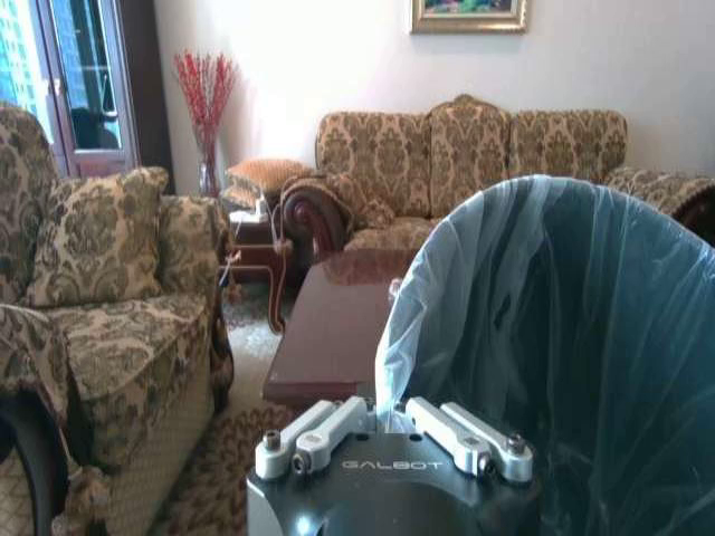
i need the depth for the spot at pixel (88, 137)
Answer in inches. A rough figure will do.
Roughly 97 in from the viewpoint.
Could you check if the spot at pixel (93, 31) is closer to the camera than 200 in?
yes
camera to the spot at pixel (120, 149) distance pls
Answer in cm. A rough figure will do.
The spot at pixel (120, 149) sits about 246 cm away.
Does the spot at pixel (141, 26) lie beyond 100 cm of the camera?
yes
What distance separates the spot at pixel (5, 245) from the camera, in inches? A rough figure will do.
Roughly 49 in.
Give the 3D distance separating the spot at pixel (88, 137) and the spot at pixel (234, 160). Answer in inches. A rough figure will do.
Roughly 37 in.
